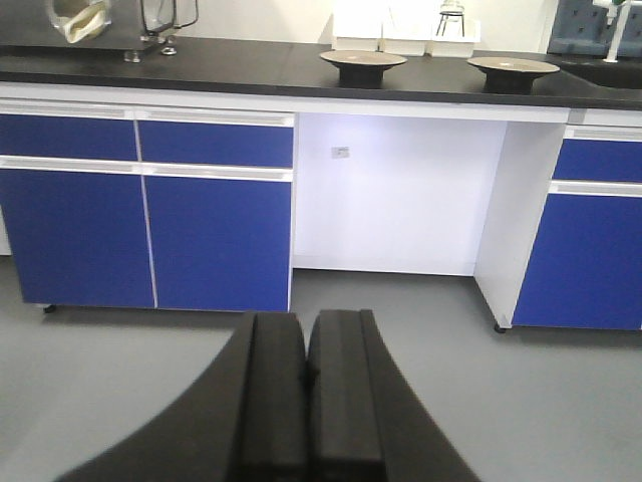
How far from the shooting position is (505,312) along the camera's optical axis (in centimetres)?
152.6

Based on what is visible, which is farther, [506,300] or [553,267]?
[506,300]

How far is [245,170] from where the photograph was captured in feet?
4.217

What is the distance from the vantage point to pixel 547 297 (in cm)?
143.4

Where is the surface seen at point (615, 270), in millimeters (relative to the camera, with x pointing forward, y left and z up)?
(1385, -849, -142)

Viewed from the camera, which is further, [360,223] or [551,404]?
[360,223]

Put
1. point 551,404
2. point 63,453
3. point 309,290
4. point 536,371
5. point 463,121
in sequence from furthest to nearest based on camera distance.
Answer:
point 309,290 → point 463,121 → point 536,371 → point 551,404 → point 63,453

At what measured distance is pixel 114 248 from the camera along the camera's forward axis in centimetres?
139.3

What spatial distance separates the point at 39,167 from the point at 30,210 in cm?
13.6

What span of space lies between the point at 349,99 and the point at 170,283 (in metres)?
0.735

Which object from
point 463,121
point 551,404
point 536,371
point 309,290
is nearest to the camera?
point 551,404

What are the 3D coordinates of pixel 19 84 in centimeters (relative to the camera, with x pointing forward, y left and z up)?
(119.4, 69.2, 32.2)

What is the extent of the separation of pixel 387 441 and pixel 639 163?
1.440 m

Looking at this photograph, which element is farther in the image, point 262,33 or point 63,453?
point 262,33

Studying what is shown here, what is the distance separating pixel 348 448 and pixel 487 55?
6.094 ft

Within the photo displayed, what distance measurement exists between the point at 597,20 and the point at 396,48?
2.436ft

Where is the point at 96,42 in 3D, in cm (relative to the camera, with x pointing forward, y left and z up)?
(130.3, 55.4, 46.1)

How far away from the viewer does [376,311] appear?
163.7cm

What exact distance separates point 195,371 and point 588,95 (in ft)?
3.971

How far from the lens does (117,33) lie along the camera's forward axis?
1295 mm

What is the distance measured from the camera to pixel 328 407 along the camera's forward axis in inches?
3.16

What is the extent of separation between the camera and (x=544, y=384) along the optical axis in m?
1.373

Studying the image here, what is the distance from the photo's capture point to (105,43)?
1.301 meters
